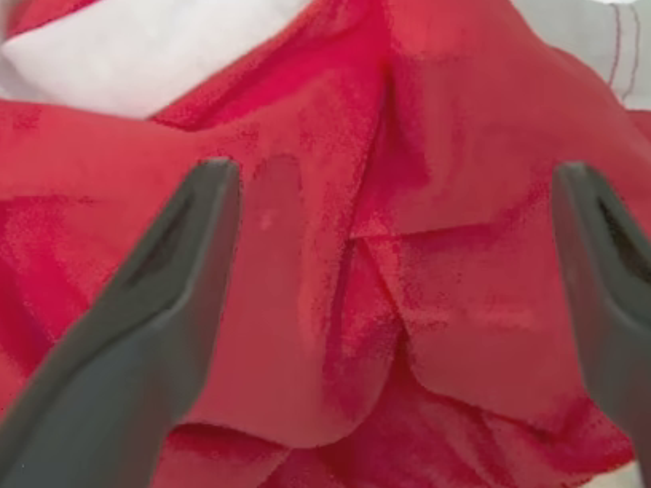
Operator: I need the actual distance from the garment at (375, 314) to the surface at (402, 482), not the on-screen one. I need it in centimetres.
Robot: 4.6cm
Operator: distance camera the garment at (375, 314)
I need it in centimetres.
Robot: 15.6cm
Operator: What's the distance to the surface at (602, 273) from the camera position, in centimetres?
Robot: 8.8cm
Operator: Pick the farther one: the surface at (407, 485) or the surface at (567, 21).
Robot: the surface at (567, 21)
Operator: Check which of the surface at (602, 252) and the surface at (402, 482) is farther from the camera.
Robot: the surface at (402, 482)
